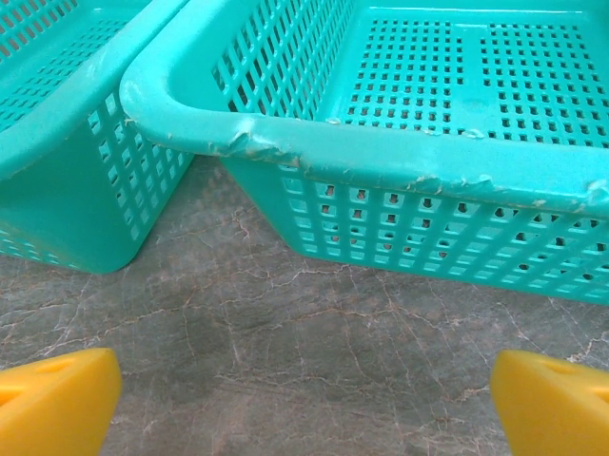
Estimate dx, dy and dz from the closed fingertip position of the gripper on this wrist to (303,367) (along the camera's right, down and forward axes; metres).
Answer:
(0.000, 0.024, 0.064)

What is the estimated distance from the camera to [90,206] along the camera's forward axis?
0.139m

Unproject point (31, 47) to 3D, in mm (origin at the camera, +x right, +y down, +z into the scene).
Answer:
(-235, -160, 325)

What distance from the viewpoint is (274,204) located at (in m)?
0.139

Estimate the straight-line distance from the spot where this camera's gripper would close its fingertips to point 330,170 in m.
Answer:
0.049

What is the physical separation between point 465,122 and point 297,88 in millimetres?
114

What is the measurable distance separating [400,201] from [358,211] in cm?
2.2

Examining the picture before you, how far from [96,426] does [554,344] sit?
17.1 centimetres

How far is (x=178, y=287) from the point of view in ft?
0.605

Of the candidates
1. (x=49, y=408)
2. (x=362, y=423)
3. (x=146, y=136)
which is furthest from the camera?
(x=362, y=423)

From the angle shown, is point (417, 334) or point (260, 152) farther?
point (417, 334)

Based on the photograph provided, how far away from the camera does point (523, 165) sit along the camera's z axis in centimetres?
7.4

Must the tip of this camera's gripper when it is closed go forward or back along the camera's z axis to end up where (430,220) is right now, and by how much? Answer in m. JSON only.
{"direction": "forward", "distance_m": 0.027}

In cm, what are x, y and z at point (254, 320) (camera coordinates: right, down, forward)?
(-2.1, 4.2, 17.2)

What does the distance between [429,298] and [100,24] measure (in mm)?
401

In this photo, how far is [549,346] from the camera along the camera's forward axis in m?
0.157

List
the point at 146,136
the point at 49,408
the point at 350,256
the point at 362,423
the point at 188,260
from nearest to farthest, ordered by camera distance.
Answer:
the point at 49,408 → the point at 146,136 → the point at 362,423 → the point at 350,256 → the point at 188,260

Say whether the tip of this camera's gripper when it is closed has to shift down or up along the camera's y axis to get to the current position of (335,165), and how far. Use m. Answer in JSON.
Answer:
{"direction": "up", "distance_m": 0.048}

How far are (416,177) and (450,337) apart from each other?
0.110 metres

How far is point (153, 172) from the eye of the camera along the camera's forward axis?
18.5 cm

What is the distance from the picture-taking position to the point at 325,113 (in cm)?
25.2

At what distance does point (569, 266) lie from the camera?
0.130 metres

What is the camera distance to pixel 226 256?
7.63 inches

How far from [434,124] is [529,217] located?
153mm

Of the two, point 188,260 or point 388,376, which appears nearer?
point 388,376

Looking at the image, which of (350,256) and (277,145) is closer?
(277,145)

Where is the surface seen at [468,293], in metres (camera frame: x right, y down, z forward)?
(0.079, 0.030, 0.173)
